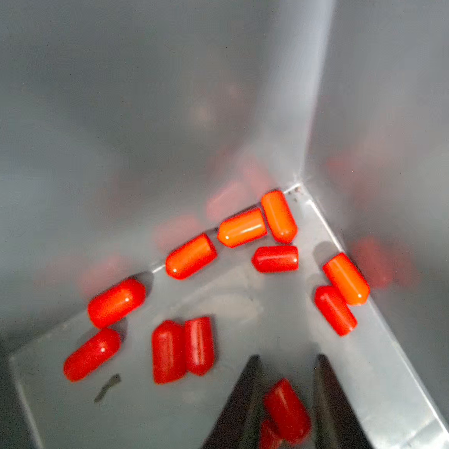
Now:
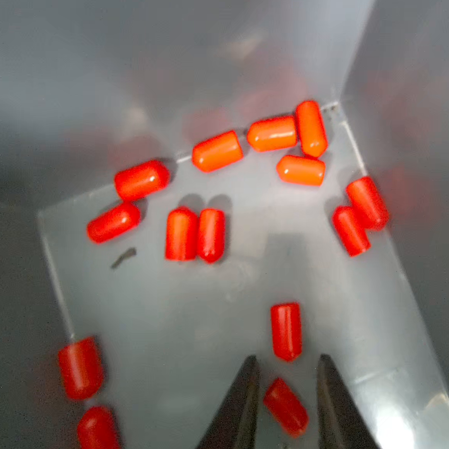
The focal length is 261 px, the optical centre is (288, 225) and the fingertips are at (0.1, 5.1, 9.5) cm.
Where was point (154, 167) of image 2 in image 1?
[129, 287]
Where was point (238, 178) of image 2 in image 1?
[216, 278]
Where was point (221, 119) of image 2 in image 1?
[190, 225]
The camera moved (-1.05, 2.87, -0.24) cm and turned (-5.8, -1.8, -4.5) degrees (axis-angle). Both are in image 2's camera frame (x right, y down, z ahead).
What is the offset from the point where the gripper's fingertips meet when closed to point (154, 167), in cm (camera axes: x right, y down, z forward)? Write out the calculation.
Same point in image 1: (129, 287)
Lens distortion: small, but non-square pixels can throw off triangulation
Depth ≈ 10.2 cm
Right of the camera ≈ -5.2 cm
Down from the camera ≈ -2.1 cm
From the fingertips = (right, down, depth) - fingertips = (-5.2, -2.1, 10.2) - (0.1, 5.1, 9.5) = (-5.3, -7.2, 0.7) cm
Would the fingertips close on that exact spot? no
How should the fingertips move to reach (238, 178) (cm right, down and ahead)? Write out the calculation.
Same point in image 1: (216, 278)
Lens distortion: small, but non-square pixels can throw off triangulation
Depth ≈ 11.0 cm
Right of the camera ≈ -2.1 cm
Down from the camera ≈ -1.8 cm
From the fingertips = (right, down, depth) - fingertips = (-2.1, -1.8, 11.0) - (0.1, 5.1, 9.5) = (-2.2, -6.9, 1.5) cm
Would the fingertips close on that exact spot? no
